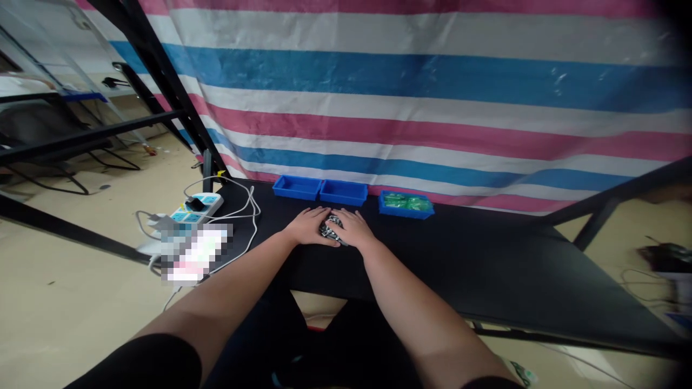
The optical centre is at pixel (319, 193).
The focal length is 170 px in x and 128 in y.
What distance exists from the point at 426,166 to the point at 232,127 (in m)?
0.547

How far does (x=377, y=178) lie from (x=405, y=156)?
0.125 metres

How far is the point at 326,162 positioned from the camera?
51.4 cm

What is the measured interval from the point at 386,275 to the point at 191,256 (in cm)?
40.5

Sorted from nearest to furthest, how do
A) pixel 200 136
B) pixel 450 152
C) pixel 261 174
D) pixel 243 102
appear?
pixel 243 102 → pixel 450 152 → pixel 200 136 → pixel 261 174

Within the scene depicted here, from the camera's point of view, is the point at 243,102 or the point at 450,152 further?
the point at 450,152

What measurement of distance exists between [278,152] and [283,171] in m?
0.092

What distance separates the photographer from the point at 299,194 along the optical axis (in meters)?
0.552

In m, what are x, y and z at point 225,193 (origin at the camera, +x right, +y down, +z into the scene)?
(-0.323, -0.002, 0.578)

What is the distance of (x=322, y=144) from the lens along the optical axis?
0.453 m

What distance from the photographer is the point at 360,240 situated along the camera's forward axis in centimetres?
39.2

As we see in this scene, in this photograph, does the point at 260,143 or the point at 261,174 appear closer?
the point at 260,143

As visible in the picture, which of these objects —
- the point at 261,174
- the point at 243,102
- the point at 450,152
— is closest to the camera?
the point at 243,102

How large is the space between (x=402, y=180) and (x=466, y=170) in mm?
162

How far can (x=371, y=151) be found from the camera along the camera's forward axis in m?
0.455

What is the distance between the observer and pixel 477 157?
41.5 centimetres

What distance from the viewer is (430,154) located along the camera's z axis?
436 mm

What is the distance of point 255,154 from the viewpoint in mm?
520

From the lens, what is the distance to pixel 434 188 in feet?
1.748

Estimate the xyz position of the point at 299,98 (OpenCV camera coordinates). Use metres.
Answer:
(-0.045, -0.266, 0.357)

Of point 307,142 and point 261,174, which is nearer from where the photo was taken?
point 307,142

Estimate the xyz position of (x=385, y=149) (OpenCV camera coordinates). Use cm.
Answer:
(17.1, -15.6, 44.6)

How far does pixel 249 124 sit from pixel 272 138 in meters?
0.069
